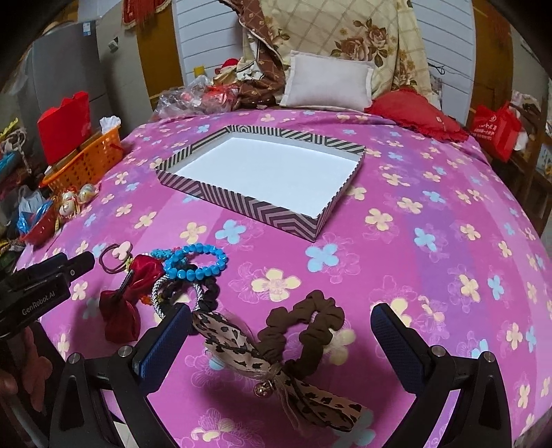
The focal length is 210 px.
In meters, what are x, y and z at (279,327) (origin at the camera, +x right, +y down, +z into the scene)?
(0.001, 0.067, 0.164)

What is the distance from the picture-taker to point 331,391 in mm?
136

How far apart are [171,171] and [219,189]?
192 millimetres

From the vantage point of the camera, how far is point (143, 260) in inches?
7.95

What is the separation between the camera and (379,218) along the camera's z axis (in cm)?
25.9

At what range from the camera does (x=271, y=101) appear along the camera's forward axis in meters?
0.815

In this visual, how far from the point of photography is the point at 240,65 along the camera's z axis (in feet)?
2.550

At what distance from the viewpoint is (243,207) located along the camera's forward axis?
261mm

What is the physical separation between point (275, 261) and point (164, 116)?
955 mm

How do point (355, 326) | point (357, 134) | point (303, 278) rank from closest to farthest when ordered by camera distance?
1. point (355, 326)
2. point (303, 278)
3. point (357, 134)

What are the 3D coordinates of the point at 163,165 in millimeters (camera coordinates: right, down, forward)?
(-222, -154, 350)

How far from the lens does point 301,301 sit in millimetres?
178

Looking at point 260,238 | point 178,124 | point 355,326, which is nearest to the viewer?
point 355,326

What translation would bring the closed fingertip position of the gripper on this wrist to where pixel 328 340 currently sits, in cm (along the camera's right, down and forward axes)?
(3.7, 3.6, 1.7)

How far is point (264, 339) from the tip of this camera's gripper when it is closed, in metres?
0.051

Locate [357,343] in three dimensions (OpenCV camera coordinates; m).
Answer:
(0.069, 0.085, 0.161)

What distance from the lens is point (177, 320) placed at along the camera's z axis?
8.9 centimetres

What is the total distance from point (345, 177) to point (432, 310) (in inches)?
9.49

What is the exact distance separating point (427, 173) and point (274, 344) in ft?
1.407

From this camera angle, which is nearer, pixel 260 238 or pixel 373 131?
pixel 260 238

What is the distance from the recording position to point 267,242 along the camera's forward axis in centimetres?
24.4

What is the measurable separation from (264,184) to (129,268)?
8.93 inches

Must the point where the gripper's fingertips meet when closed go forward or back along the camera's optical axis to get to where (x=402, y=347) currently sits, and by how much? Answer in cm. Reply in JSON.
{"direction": "back", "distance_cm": 5.8}

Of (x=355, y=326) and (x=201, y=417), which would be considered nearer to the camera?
(x=201, y=417)

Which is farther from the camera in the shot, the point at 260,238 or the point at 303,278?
the point at 260,238

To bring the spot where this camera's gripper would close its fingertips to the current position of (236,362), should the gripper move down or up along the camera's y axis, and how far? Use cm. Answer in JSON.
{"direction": "down", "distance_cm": 5.3}

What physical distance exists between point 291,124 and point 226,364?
524mm
